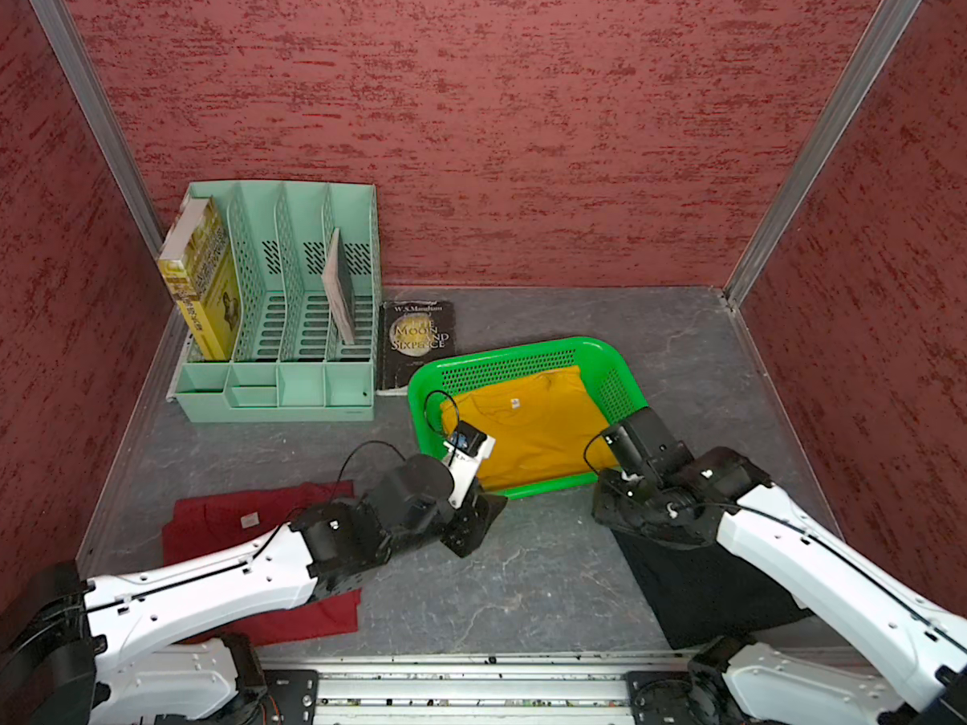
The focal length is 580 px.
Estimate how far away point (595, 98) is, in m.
0.939
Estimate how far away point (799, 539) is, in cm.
49.6
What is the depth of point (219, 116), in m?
0.968
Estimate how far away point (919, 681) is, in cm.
41.6
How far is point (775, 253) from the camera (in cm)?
113.3
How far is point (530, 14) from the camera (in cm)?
83.8
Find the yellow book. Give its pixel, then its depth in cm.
(197, 270), 94.6 cm
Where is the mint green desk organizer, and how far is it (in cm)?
(304, 257), 115.3 cm
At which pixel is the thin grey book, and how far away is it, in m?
(336, 275), 0.997 m
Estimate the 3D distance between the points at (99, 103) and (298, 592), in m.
0.833
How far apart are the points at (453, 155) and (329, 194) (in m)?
0.228
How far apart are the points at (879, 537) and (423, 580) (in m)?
0.691
